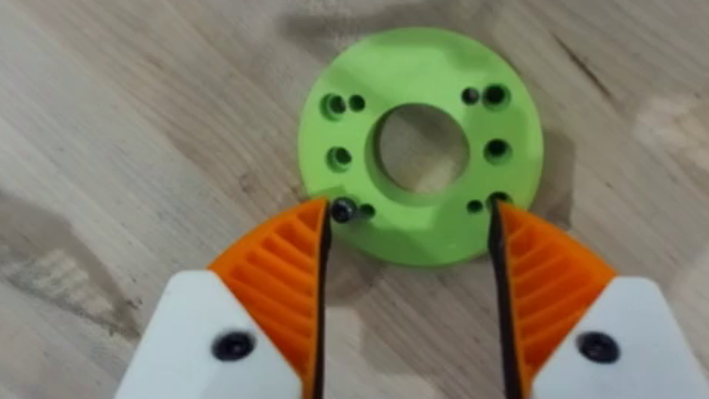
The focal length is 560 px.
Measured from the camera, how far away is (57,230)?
0.263 m

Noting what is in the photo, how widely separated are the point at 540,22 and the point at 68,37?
0.612ft

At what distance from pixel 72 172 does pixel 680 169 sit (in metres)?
0.249

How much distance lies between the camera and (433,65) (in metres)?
0.205

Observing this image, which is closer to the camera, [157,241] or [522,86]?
[522,86]

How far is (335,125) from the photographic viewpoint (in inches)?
8.54

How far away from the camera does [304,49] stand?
0.218 metres

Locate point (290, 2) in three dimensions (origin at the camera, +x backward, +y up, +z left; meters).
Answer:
(-0.215, 0.075, 0.024)

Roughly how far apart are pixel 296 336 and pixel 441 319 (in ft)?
0.324

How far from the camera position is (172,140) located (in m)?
0.239

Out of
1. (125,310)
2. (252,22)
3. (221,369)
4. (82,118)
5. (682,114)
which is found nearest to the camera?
(221,369)

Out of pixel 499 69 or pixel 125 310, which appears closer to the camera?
pixel 499 69

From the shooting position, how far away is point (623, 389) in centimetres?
12.2

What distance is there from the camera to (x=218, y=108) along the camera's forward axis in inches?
9.12

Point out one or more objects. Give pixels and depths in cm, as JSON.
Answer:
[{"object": "lime-green disc", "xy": [419, 145], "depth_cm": 21.7}]

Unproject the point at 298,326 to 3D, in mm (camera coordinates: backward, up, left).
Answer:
(-158, -35, 15)

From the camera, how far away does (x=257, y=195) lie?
0.238m

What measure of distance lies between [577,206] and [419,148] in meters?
0.066
